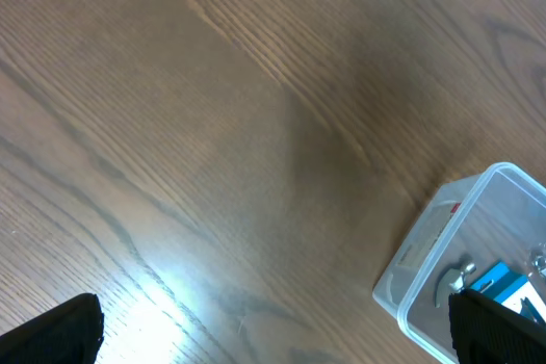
How much reach is still needed along the approach axis to get level with the silver wrench @ [540, 263]? No need to be exact. 26 cm.
What distance lies between the container @ [494, 217] and the tips of the gripper? No need to be exact. 40 cm.
Lateral offset direction of the silver wrench @ [540, 263] relative to the TCP: left or right? Right.
